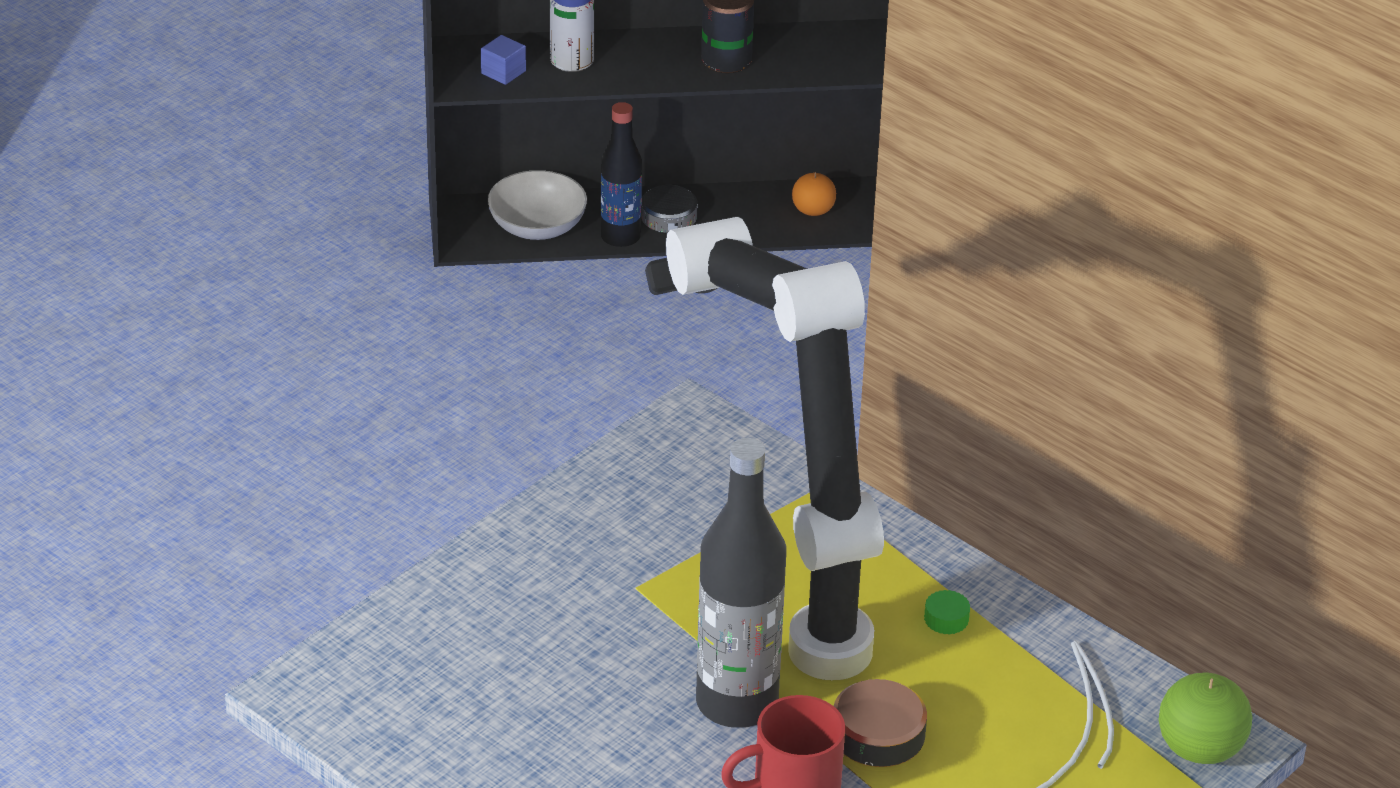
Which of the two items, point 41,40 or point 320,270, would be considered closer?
point 320,270

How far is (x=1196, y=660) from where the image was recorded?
145.27 inches

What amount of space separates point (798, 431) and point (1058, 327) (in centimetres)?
132.2

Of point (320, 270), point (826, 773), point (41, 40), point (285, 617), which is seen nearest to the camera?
point (826, 773)

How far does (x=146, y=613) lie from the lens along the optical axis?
4.570 meters

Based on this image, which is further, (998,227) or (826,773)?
(998,227)

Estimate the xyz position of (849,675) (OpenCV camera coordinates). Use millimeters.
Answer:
(138, 260, 3206)

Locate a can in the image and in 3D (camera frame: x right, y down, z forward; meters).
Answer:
(882,722), at (0.164, 0.295, 3.121)

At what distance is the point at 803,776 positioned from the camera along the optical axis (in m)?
3.046

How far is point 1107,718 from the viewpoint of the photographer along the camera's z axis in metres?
3.175

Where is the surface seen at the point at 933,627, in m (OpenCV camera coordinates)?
(0.219, 0.219, 3.264)

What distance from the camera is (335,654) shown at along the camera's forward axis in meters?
3.224

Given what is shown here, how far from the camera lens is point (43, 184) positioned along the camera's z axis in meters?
5.294

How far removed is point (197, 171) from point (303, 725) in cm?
230.7

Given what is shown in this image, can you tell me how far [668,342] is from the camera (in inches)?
198.20

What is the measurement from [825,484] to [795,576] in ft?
0.779

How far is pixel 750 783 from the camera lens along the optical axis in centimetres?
307.8

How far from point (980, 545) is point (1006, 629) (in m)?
0.579
